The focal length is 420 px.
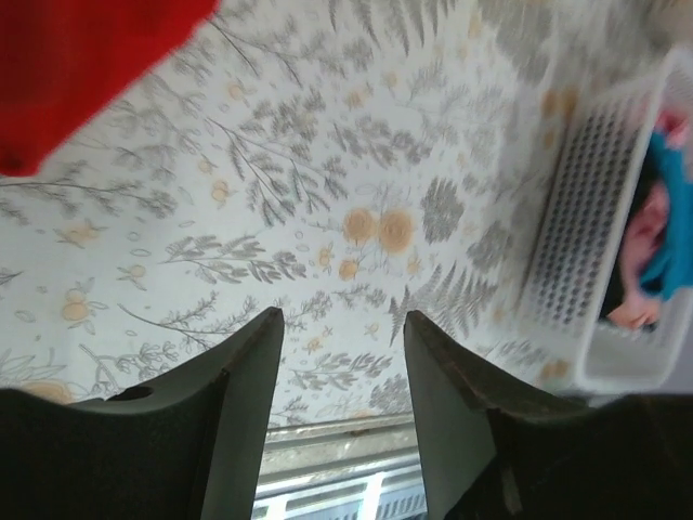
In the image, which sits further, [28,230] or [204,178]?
[204,178]

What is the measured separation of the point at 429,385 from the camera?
0.107 metres

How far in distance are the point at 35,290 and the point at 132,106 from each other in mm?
123

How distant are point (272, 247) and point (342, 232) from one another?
6.4 centimetres

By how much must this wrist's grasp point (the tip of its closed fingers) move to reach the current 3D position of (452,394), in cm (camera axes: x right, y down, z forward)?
(2.4, 0.7, -6.5)

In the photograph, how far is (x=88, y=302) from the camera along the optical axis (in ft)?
0.853

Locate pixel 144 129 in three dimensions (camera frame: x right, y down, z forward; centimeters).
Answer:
(-12.6, -8.4, 25.8)

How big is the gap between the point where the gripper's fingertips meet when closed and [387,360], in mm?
274

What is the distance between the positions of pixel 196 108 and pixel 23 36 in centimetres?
9.0

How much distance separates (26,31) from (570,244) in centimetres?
47.7

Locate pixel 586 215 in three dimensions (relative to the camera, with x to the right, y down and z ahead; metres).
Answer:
(0.252, -0.054, 0.443)

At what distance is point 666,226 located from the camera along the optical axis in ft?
1.274

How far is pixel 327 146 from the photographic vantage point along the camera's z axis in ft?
1.079

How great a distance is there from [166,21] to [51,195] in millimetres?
121

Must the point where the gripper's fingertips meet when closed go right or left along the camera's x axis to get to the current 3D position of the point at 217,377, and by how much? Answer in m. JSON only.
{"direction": "left", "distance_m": 0.023}

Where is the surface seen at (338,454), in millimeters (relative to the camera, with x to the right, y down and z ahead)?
(-10, 180, 400)

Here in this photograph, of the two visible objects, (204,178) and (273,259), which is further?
(273,259)

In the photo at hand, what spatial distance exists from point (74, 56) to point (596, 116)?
1.573 ft

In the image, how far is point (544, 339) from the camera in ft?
1.499

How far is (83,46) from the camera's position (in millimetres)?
223

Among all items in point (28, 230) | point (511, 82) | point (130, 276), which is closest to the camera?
point (28, 230)

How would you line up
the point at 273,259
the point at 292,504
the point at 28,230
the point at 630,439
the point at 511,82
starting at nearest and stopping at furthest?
the point at 630,439 → the point at 28,230 → the point at 273,259 → the point at 292,504 → the point at 511,82

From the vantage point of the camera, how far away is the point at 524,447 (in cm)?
5.1

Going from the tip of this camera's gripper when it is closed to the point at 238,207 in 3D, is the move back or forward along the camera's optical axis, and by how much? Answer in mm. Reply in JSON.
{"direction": "forward", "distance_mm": 150}

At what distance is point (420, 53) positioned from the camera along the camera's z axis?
359 mm

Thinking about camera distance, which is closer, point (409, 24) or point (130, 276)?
point (130, 276)

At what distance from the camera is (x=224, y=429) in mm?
83
